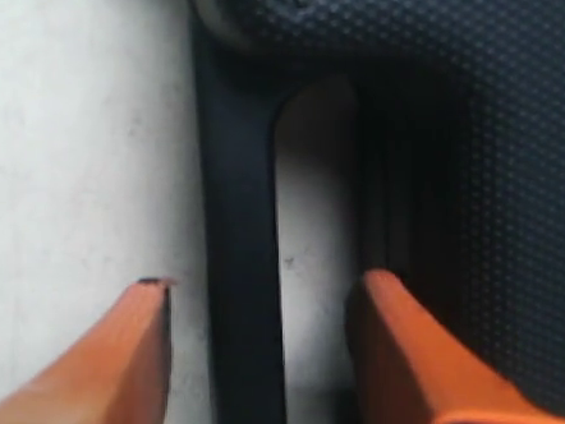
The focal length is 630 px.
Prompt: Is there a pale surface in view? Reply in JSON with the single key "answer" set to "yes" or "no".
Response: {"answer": "yes"}

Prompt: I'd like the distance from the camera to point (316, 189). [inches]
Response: 5.9

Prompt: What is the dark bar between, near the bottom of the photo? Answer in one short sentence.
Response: The dark bar is between the two orange-tipped gripper fingers.

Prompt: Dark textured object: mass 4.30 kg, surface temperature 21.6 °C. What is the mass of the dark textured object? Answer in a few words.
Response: 4.30 kg

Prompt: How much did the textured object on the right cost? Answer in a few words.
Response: Can't tell from the photo.

